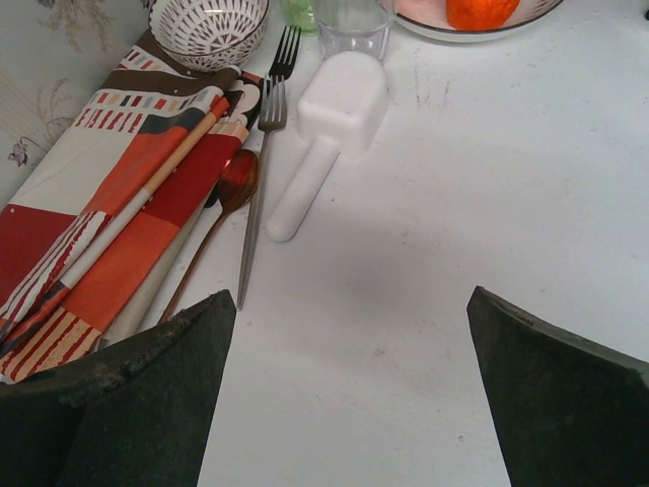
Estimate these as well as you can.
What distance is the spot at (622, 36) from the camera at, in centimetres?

approximately 39.1 centimetres

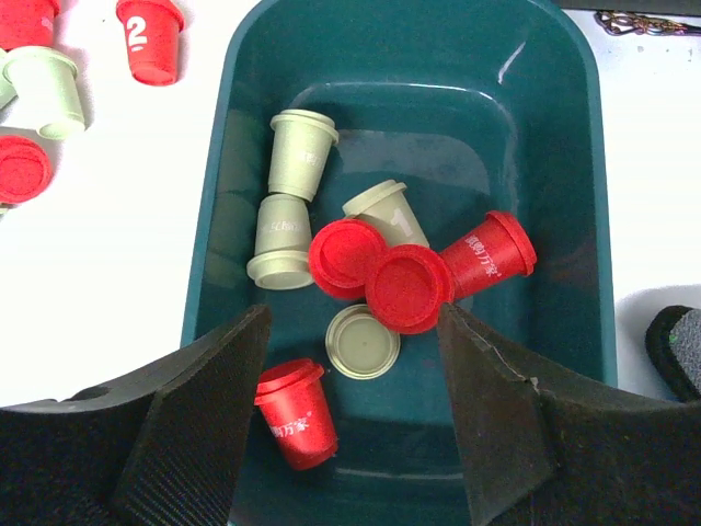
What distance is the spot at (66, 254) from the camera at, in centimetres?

approximately 23.8 centimetres

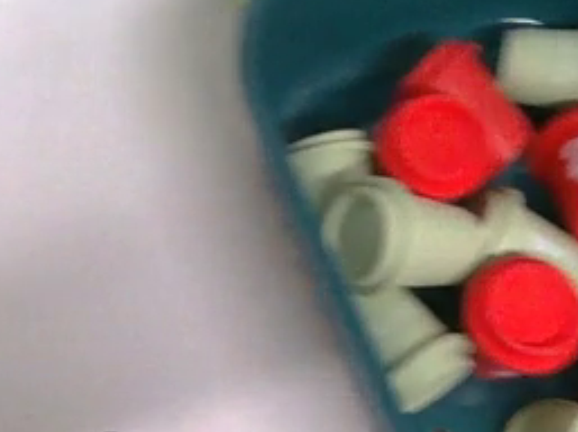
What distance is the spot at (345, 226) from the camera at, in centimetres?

approximately 27.7 centimetres

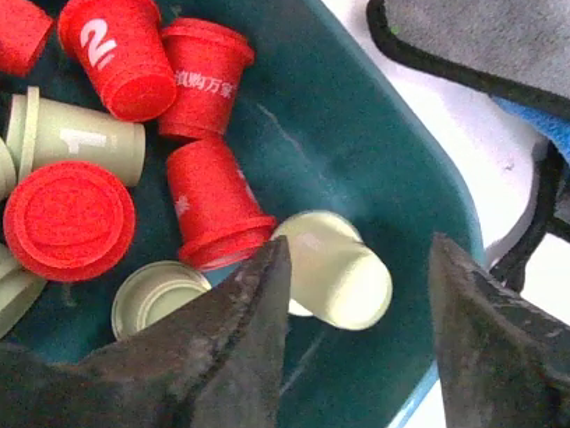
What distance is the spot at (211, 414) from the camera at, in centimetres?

approximately 7.6 centimetres

